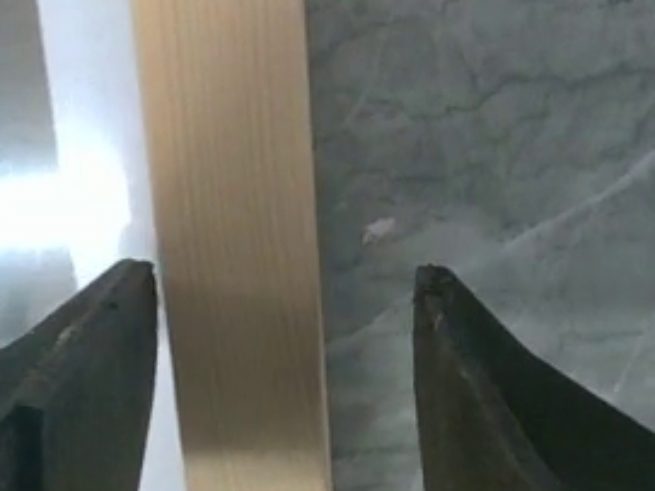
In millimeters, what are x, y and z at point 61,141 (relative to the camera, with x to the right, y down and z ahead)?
(-39, -15, 152)

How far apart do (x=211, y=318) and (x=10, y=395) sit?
0.049m

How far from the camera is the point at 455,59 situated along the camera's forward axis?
150 millimetres

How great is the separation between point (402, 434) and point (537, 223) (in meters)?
0.043

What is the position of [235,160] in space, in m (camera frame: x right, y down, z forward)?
(-0.012, -0.011, 0.131)

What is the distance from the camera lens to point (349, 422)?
0.176m

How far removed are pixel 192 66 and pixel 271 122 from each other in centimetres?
1.2

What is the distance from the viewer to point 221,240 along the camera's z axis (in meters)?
0.136

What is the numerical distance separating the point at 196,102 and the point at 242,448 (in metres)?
0.050

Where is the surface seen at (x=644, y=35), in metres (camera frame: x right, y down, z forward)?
(0.045, -0.030, 0.149)

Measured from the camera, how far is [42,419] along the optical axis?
0.088 metres

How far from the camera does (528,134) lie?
0.155 metres

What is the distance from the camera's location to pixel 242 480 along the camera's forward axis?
0.494 ft

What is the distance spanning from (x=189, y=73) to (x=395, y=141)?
0.040 meters

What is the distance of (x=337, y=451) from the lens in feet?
0.586

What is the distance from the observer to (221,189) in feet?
0.436

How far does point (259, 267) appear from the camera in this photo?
13.8 centimetres

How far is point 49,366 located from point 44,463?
16mm
